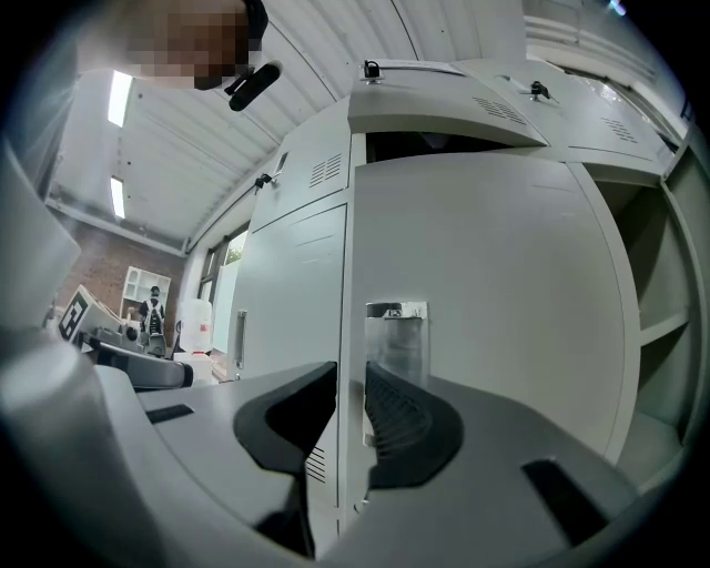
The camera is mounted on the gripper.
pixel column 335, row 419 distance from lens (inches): 5.9
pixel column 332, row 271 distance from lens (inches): 8.0
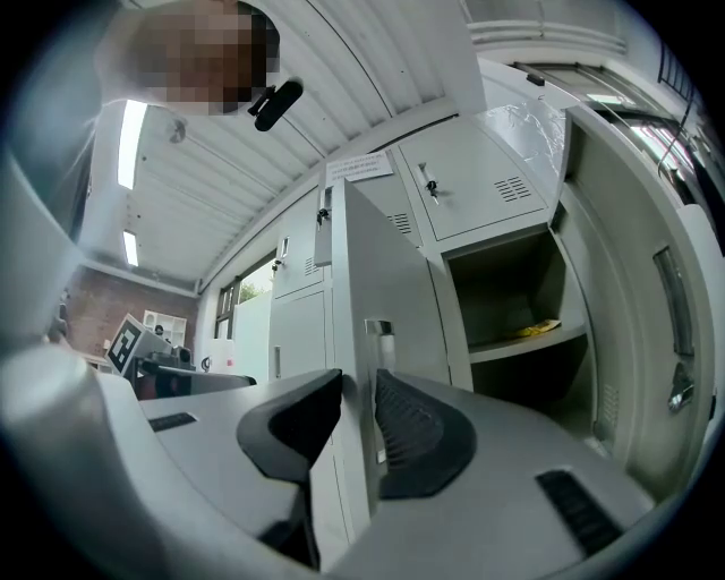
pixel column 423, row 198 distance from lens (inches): 15.3
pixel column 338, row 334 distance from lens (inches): 4.7
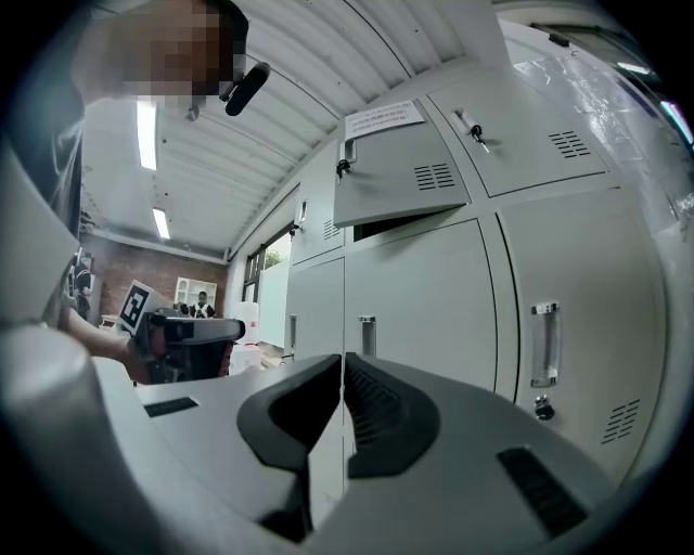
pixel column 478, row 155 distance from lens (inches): 8.4
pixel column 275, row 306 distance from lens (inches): 92.4
